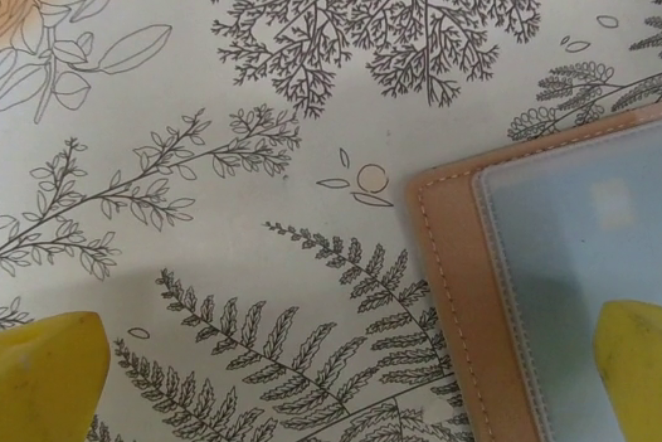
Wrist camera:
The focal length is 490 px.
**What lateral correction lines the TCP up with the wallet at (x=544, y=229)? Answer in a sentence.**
In the left-right direction, the wallet at (x=544, y=229) is displaced from the claw by 4.7 cm right.

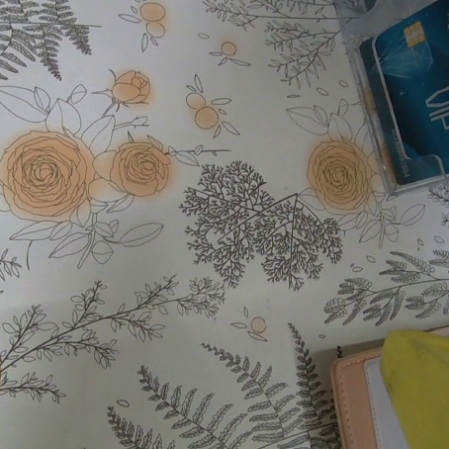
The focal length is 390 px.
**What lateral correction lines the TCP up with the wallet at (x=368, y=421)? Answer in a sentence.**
In the left-right direction, the wallet at (x=368, y=421) is displaced from the claw by 8.0 cm right.

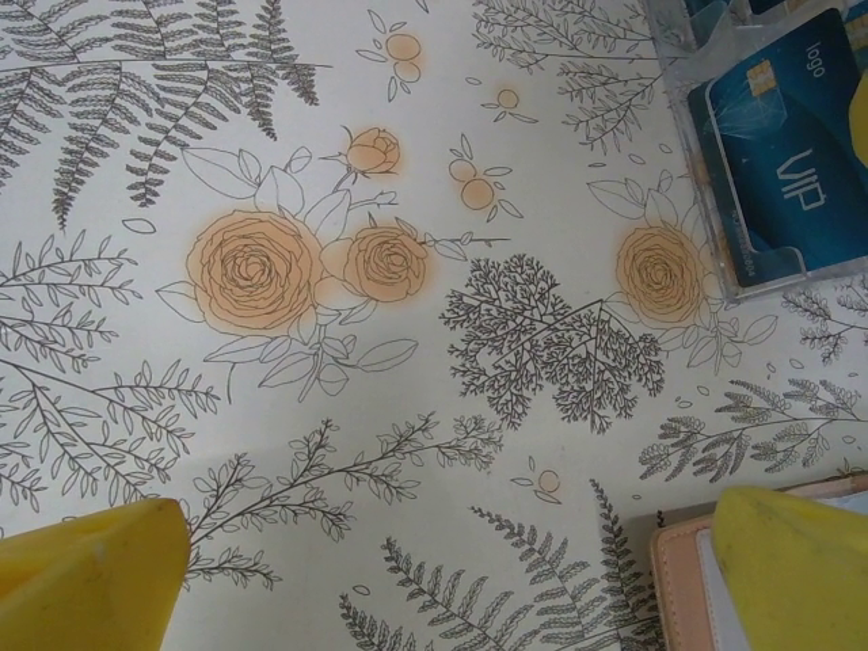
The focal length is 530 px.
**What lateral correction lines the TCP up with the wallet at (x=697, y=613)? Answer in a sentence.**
In the left-right direction, the wallet at (x=697, y=613) is displaced from the claw by 7.8 cm right.

